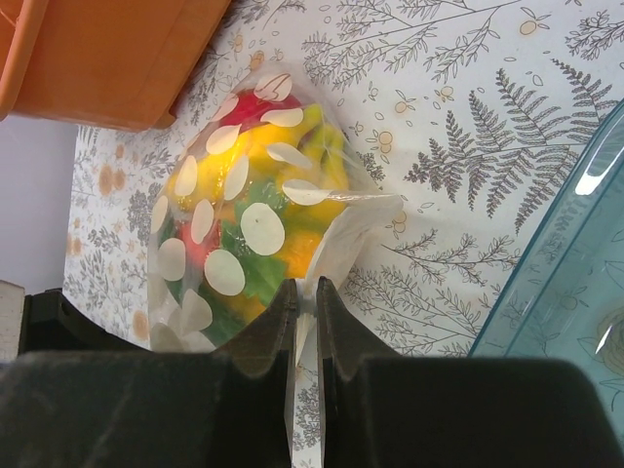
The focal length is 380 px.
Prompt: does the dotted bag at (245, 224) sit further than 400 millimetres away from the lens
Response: nope

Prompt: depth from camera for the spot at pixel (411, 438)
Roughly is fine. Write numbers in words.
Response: thirty millimetres

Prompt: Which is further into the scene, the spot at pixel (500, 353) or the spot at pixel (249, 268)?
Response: the spot at pixel (249, 268)

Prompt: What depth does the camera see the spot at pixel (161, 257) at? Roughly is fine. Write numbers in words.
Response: two hundred sixty-three millimetres

